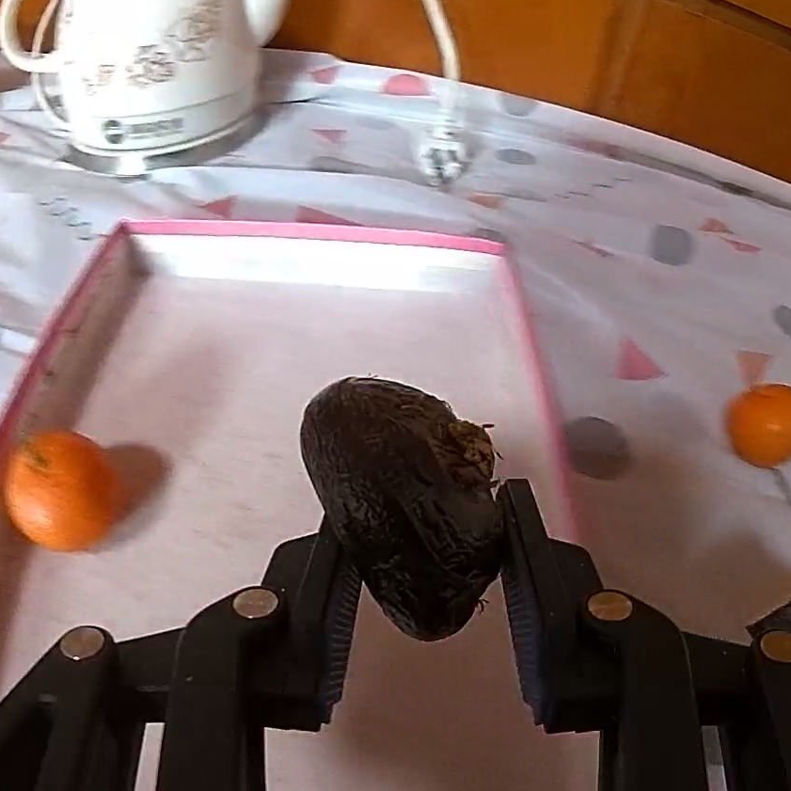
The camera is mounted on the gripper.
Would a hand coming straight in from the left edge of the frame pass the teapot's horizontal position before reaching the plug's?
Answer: yes
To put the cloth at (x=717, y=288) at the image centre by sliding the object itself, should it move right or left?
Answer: left
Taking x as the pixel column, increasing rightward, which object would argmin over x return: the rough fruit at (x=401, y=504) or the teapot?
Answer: the teapot
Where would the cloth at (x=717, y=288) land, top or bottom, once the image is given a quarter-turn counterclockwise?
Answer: top
